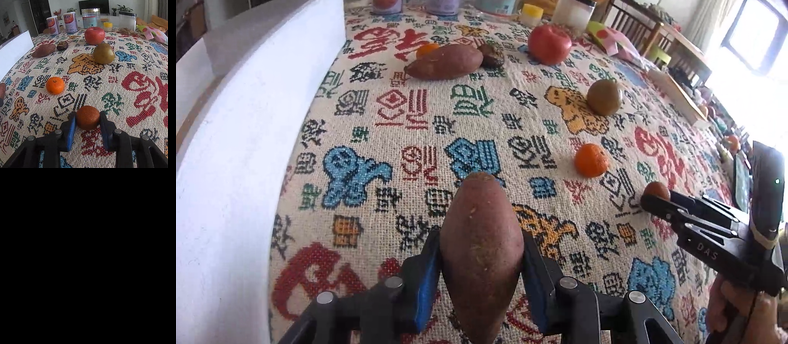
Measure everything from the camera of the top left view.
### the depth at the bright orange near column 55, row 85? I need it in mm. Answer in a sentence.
The depth of the bright orange near column 55, row 85 is 148 millimeters.

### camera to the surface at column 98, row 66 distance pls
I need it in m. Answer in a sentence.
The range from the camera to the surface at column 98, row 66 is 0.200 meters.

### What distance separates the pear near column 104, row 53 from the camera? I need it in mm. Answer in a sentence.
From the lens, the pear near column 104, row 53 is about 178 millimeters away.

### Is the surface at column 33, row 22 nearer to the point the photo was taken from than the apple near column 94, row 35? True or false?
False.

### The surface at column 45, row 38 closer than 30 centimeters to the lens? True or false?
False.

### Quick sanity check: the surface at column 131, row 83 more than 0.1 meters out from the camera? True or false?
True.

